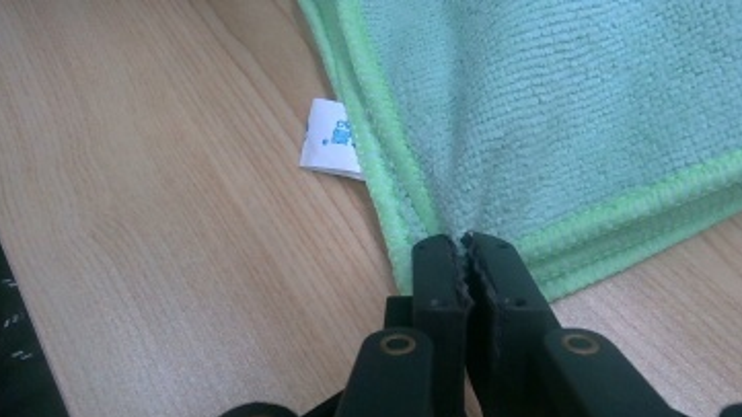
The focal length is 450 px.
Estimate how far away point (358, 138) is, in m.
0.117
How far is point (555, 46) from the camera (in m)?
0.093
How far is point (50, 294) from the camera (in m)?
0.120
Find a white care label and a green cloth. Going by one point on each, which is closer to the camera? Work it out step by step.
White care label: at (329, 157), depth ~ 12.9 cm
Green cloth: at (574, 128), depth ~ 9.2 cm
Compare the depths: 9.2 < 12.9
Answer: green cloth
